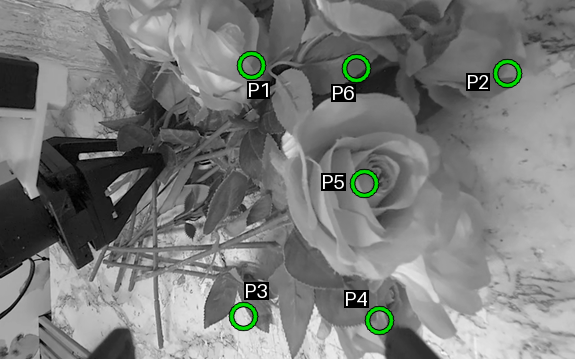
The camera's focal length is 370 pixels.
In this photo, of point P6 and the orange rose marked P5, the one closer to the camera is the orange rose marked P5.
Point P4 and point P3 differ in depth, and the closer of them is point P4.
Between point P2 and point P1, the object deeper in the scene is point P1.
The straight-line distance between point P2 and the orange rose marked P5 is eight centimetres.
